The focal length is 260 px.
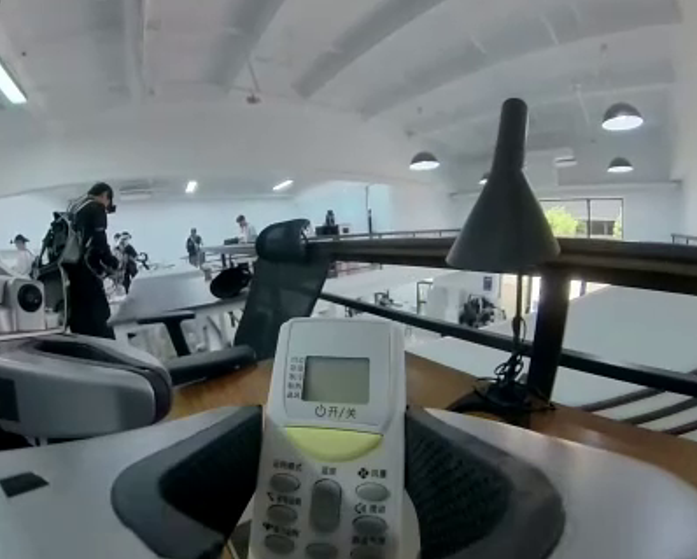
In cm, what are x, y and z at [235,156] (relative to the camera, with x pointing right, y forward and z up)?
(-174.1, 370.3, 192.3)

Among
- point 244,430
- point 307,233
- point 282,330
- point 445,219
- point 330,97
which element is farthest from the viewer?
point 445,219

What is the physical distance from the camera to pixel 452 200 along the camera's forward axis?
18.743 feet

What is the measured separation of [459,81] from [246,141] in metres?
3.518

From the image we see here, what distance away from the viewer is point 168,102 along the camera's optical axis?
2987 millimetres

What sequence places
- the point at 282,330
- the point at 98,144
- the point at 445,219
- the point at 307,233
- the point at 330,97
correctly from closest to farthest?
the point at 282,330 → the point at 307,233 → the point at 98,144 → the point at 330,97 → the point at 445,219

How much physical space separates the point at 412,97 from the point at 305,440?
5087mm

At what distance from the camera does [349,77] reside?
3.509 metres

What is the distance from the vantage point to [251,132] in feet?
12.146

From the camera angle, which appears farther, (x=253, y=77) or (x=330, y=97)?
(x=330, y=97)

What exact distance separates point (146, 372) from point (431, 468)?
117 mm

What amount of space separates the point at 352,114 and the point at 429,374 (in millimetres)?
4996

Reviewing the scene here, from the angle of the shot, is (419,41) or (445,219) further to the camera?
(445,219)

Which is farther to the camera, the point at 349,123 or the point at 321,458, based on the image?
the point at 349,123

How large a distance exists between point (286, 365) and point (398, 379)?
4.2 centimetres

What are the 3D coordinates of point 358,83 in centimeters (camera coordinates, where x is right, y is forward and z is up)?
(18.8, 365.0, 310.6)

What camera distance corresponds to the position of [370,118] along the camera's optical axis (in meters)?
4.542

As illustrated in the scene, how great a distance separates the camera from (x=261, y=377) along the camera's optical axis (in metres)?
0.573

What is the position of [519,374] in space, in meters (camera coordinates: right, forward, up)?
(0.307, 0.419, -0.168)

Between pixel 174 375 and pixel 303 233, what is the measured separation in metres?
0.645

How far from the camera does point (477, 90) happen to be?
11.976ft

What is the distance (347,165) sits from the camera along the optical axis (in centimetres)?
460.9

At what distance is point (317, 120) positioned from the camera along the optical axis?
4130 millimetres
